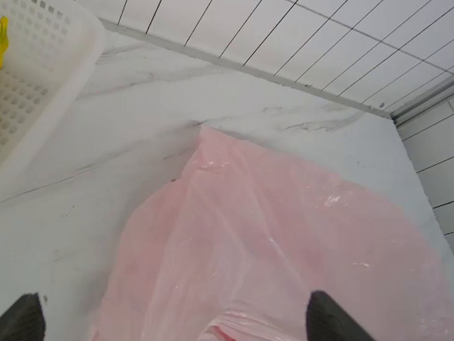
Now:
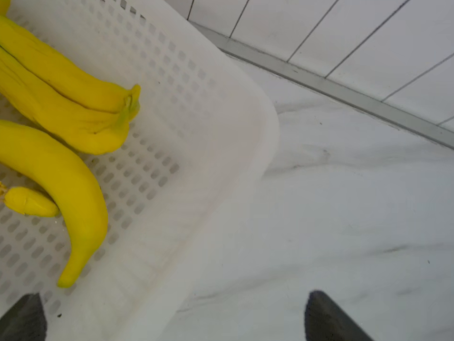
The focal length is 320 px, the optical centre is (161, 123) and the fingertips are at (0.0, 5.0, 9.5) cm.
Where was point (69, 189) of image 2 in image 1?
out of view
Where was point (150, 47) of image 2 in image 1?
out of view
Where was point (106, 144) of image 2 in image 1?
out of view
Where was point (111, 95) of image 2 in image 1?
out of view
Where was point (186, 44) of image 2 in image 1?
out of view
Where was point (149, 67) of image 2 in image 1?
[10, 15]
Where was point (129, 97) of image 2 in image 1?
out of view
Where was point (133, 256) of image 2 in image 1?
[23, 145]
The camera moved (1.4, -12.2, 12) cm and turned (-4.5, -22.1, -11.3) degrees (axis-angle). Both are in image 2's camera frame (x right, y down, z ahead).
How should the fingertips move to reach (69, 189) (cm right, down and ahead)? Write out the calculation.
In image 1: out of view, so can't triangulate
Depth by eye: about 24.9 cm
Right of the camera: about -7.1 cm
Down from the camera: about 4.8 cm
Offset = (right, down, depth) - fingertips = (-7.1, 4.8, 24.9) - (0.0, 5.0, 9.5) = (-7.1, -0.2, 15.4) cm
Is that point where the fingertips would close? no
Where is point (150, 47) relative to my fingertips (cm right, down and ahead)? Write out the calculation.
In image 1: out of view, so can't triangulate
Depth by eye: about 27.1 cm
Right of the camera: about -0.9 cm
Down from the camera: about -6.0 cm
Offset = (right, down, depth) - fingertips = (-0.9, -6.0, 27.1) - (0.0, 5.0, 9.5) = (-0.9, -11.0, 17.6) cm
Is that point where the fingertips would close? no
